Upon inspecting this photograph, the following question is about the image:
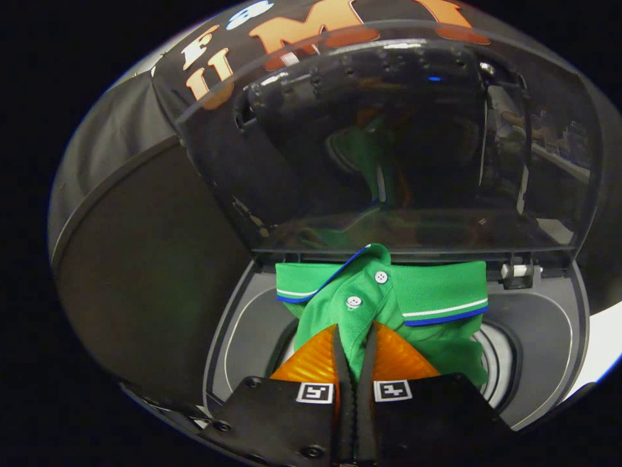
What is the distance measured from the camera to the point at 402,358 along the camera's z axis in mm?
81

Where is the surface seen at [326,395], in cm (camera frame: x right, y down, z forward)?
(0.1, 6.8, 5.7)

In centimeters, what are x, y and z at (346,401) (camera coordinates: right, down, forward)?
(0.9, 7.4, 5.6)

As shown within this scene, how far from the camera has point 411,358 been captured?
0.079 meters

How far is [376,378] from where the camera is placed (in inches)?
2.71

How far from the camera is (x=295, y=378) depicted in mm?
75

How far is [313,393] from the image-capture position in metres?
0.058

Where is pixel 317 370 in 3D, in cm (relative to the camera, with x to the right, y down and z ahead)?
(-0.1, 7.4, 8.1)

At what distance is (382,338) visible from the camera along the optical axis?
0.341ft

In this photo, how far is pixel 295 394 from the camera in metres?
0.058

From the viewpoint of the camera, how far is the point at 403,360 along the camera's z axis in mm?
79

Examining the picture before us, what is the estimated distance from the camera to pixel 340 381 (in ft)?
0.232
